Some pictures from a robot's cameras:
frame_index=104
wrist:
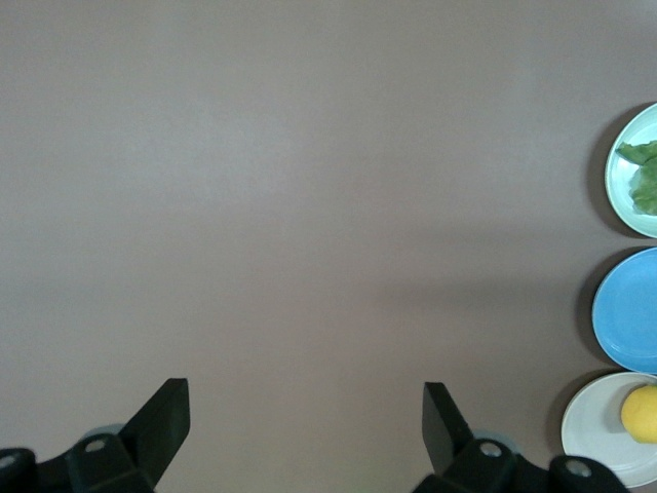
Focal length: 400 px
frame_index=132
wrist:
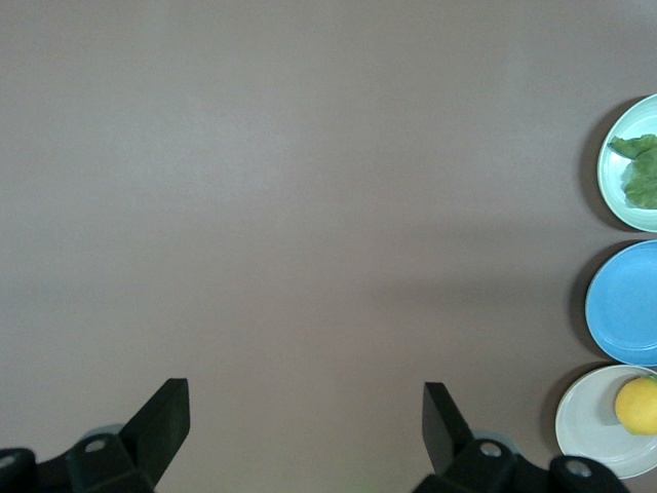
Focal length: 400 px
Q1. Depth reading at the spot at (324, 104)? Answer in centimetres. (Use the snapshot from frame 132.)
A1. It's 58.1 centimeters away.

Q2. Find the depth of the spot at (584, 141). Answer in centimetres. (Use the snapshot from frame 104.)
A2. Looks like 57.8 centimeters.

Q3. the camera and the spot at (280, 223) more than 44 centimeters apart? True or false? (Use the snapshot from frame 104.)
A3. True.

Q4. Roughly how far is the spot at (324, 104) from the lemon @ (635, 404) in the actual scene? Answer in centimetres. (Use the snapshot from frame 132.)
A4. Straight line: 65.1 centimeters.

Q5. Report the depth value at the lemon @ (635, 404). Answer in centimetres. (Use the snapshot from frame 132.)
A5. Looks like 60.0 centimeters.

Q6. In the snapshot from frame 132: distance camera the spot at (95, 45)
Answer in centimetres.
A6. It's 57.4 centimeters away.

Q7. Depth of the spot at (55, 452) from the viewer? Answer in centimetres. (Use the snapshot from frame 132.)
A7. Roughly 68.0 centimeters.

